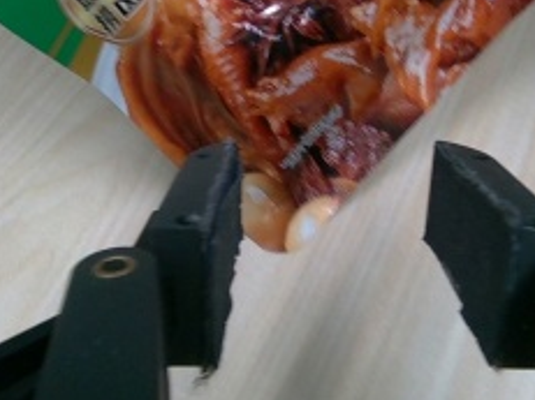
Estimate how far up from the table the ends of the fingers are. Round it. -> Approx. 0.05m
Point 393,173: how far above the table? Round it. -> Approx. 0.00m
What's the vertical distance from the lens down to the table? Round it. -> Approx. 0.15m
